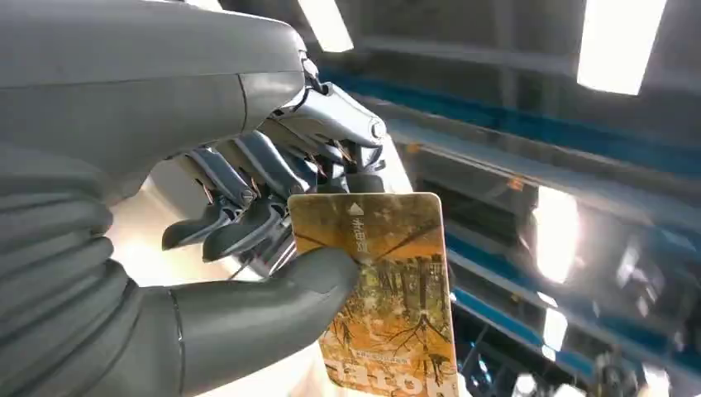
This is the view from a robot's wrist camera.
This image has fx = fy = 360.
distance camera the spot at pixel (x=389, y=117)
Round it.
approximately 322 centimeters

